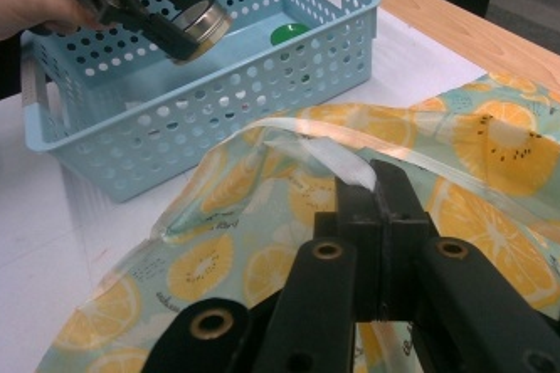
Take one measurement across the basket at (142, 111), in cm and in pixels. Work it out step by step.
Physical span ≈ 28.4 cm
Opposite edges: (26, 136), (378, 2)
Span in the image = √((378 − 26)² + (136 − 2)²) = 377 px
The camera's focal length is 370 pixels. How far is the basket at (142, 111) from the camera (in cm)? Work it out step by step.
Depth = focal length × physical span / span in the image = 370 × 28.4 / 377 = 27.9 cm
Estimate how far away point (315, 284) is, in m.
0.062
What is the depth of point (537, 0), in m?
1.586
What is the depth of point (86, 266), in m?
0.277
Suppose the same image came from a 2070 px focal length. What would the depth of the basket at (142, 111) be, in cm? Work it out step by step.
Depth = focal length × physical span / span in the image = 2070 × 28.4 / 377 = 155.9 cm
